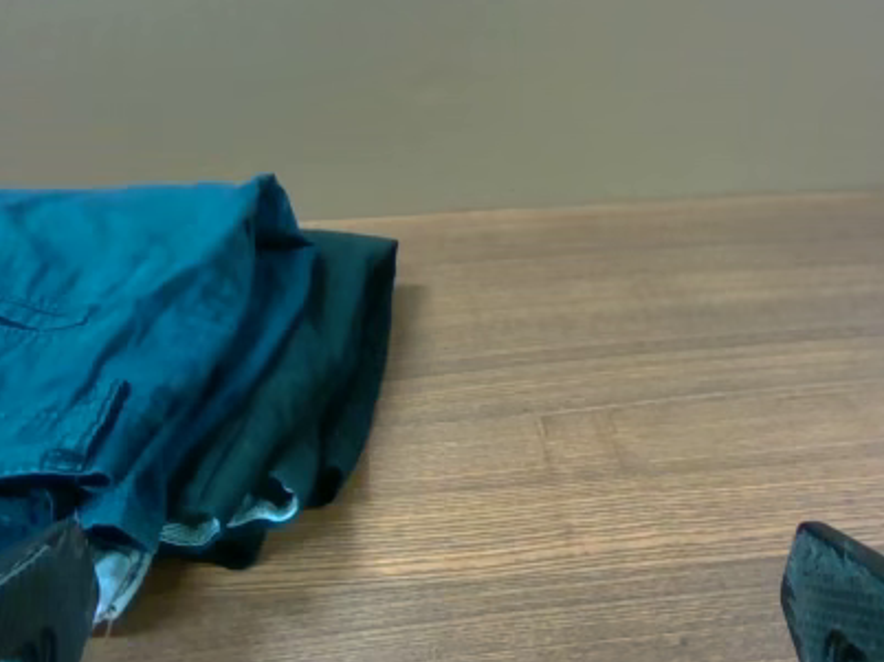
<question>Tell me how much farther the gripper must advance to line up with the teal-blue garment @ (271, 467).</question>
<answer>15.7cm</answer>
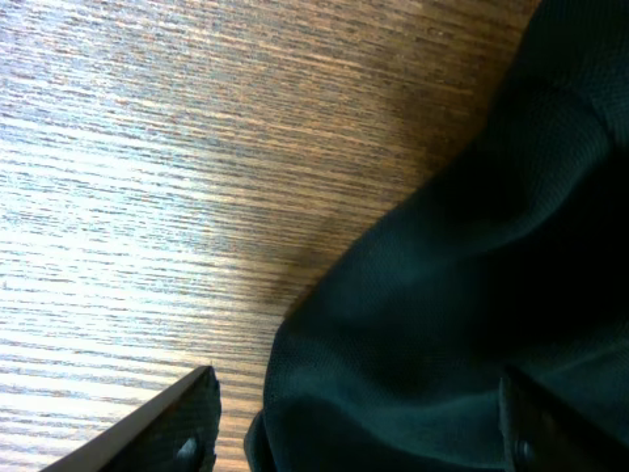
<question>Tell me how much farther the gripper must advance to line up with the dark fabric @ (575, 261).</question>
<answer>1.7cm</answer>
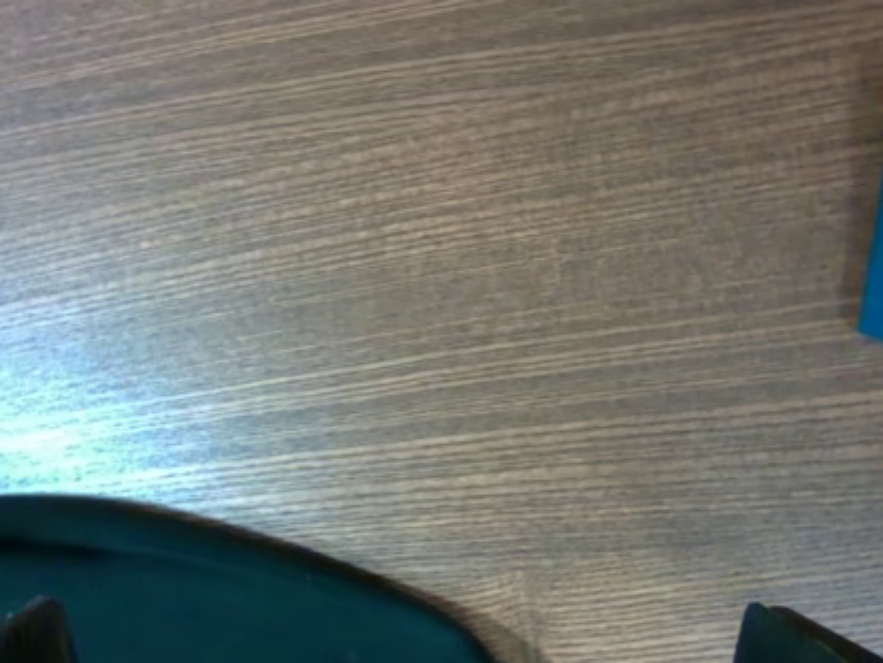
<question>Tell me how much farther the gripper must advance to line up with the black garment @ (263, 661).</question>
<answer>9.3cm</answer>
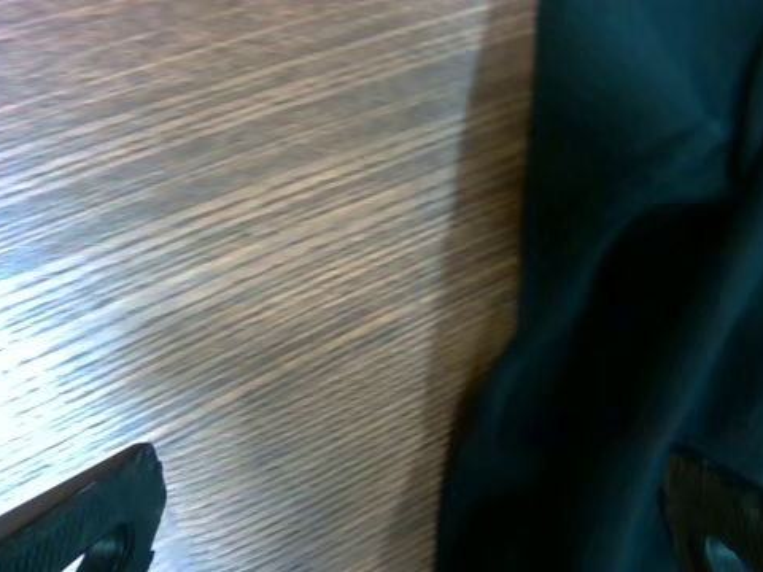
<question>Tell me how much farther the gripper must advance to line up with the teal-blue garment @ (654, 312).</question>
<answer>6.2cm</answer>
